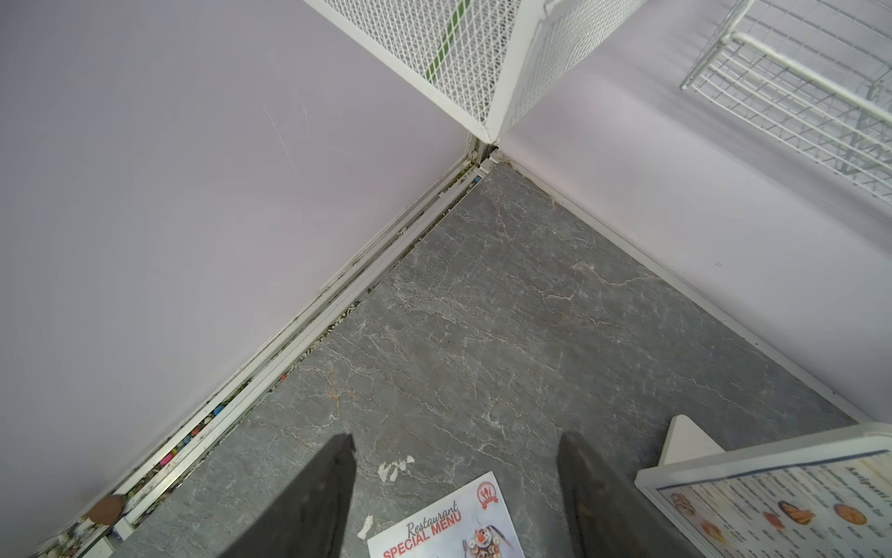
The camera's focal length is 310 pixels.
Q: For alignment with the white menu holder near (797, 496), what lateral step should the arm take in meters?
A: Right 0.275 metres
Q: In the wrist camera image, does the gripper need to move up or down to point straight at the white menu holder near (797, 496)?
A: Down
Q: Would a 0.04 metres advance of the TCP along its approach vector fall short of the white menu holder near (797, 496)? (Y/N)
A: Y
